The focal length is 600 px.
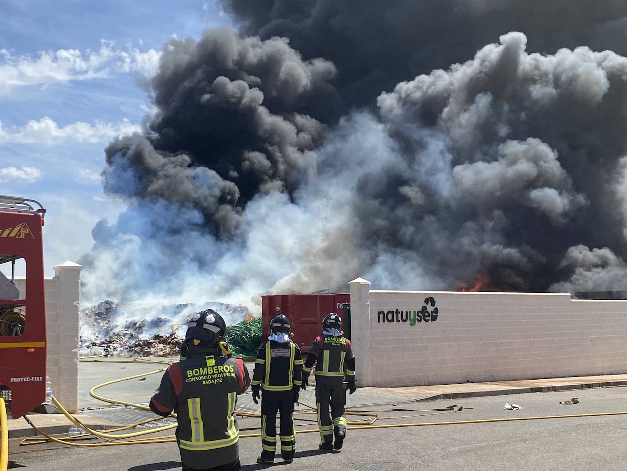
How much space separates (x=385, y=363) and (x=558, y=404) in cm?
354

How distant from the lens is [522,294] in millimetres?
15570

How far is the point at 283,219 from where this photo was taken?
1839 inches

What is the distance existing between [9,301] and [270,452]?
3.30 meters

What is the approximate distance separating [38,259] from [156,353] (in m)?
15.9

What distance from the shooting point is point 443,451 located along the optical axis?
6.64 m

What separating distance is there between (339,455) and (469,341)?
342 inches

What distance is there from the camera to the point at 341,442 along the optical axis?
22.3ft

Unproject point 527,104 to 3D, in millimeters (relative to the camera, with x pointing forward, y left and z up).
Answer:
(44094, -15742, 9590)

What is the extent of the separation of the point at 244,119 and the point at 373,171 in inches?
458

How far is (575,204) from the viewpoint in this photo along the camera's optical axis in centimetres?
4006

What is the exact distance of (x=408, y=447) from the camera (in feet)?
22.4

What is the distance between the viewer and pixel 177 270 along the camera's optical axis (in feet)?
135

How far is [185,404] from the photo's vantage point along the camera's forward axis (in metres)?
3.54

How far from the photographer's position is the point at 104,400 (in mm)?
10188

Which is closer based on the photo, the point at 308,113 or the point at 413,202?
the point at 413,202

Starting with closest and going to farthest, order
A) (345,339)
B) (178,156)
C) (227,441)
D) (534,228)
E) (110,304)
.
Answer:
(227,441) < (345,339) < (110,304) < (534,228) < (178,156)

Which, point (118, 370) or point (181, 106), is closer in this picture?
point (118, 370)

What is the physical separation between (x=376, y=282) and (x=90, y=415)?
32040 mm

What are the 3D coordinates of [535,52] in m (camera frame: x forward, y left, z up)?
(52.47, -19.45, 16.00)

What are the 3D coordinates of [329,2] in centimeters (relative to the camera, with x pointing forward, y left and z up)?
(5775, -156, 2235)

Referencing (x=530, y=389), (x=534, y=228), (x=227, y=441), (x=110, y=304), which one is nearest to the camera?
(x=227, y=441)

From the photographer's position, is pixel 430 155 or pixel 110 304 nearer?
pixel 110 304
